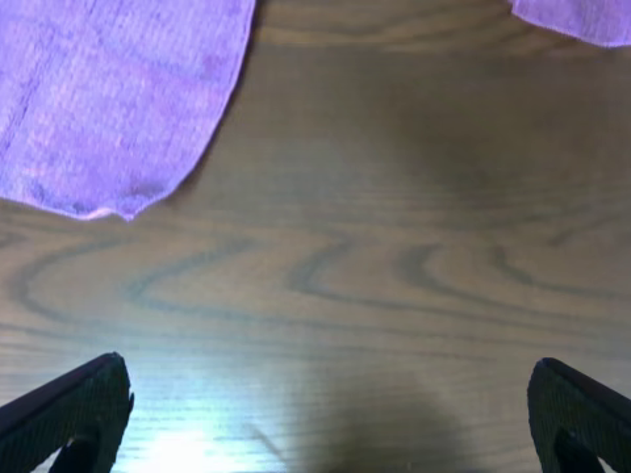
Input: I want to know how far the spot at pixel (510, 359) is from the camera. Answer in centimeters. Reply in plain English.
Output: Looks like 35.1 cm.
Input: What's the camera depth reading for the spot at pixel (444, 238), in centimeters? Reply in plain English.
Output: Its depth is about 36.5 cm.
Input: Estimate the camera's range to the spot at pixel (197, 405). Answer in centimeters. Reply in plain English.
Output: Its depth is about 34.5 cm.
Input: What's the distance from my viewpoint to the spot at pixel (560, 315), in centimeters? Reply in plain English.
Output: Roughly 35.6 cm from the viewpoint.
